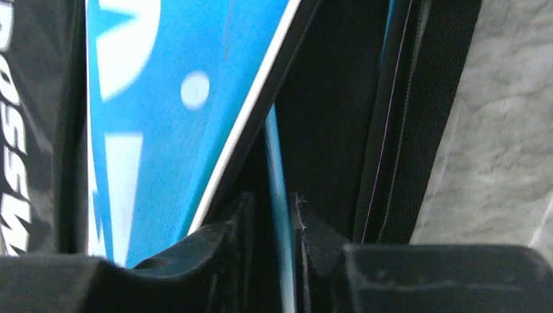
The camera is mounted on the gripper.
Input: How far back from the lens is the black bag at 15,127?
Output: The black bag at 15,127 sits about 320 millimeters away.
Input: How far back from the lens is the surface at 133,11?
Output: The surface at 133,11 sits about 159 millimeters away.
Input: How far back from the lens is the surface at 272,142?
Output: The surface at 272,142 sits about 156 millimeters away.
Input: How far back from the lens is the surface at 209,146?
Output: The surface at 209,146 sits about 142 millimeters away.
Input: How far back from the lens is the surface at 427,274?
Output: The surface at 427,274 sits about 33 millimeters away.
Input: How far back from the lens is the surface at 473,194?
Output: The surface at 473,194 sits about 140 millimeters away.
